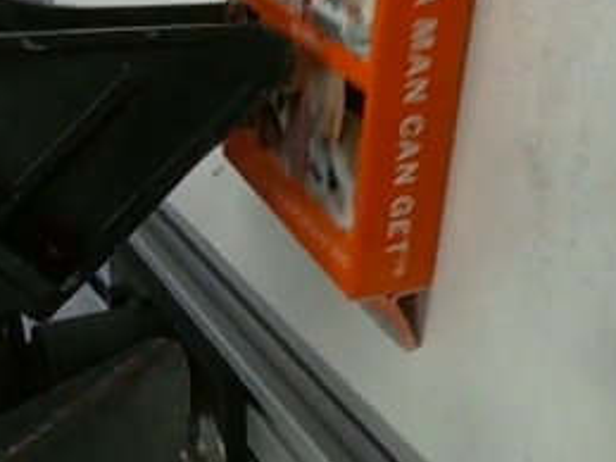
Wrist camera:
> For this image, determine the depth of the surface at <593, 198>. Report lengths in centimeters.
About 18.7 cm.
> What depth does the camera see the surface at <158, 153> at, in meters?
The surface at <158, 153> sits about 0.233 m away.
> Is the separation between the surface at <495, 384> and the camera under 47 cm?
yes
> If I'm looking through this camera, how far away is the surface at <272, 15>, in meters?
Somewhere near 0.262 m.
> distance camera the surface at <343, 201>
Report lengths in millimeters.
I'd estimate 237 mm.
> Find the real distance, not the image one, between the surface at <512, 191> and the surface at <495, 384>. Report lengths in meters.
They're about 0.051 m apart.
